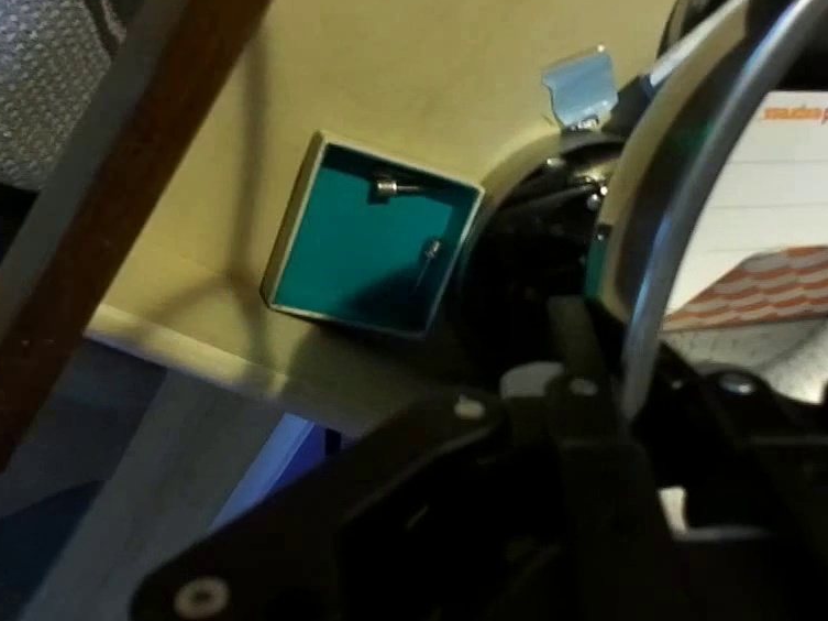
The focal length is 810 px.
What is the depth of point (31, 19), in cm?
107.8
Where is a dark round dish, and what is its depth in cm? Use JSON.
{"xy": [530, 248], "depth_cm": 35.0}
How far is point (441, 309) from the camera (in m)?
0.36
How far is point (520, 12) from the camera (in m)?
0.33
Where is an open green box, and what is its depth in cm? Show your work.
Location: (371, 242)
Endpoints: (348, 327), (399, 162)
Apparent size = √((399 - 348)² + (327 - 162)²) = 173 px
True size ≈ 7.4 cm
Depth = focal length × true size / apparent size = 810 × 7.4 / 173 = 34.6 cm
